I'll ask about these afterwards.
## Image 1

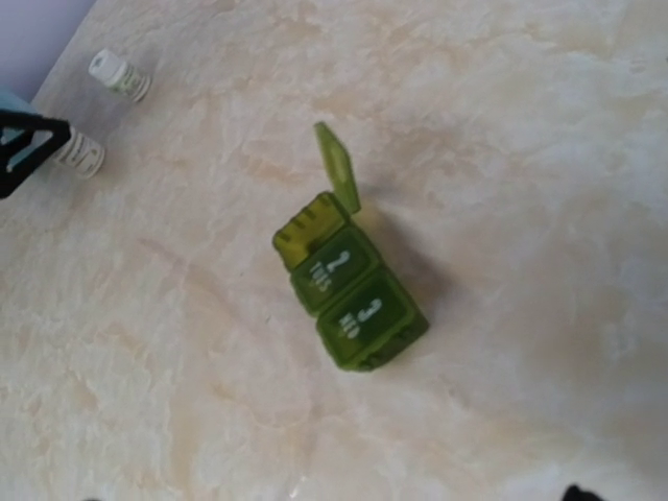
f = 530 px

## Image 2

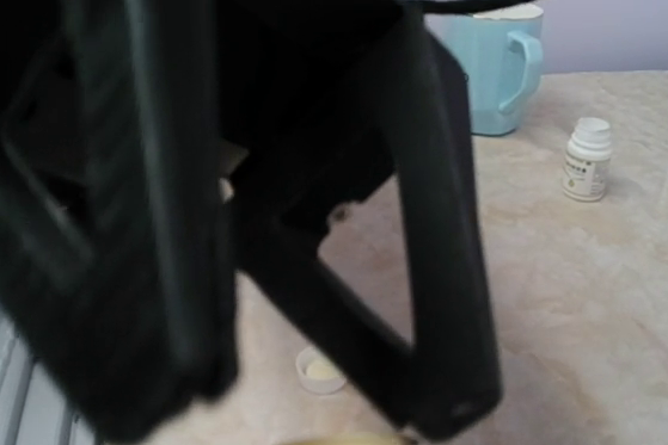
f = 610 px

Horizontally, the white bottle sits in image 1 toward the left.
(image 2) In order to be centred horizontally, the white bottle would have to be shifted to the left.
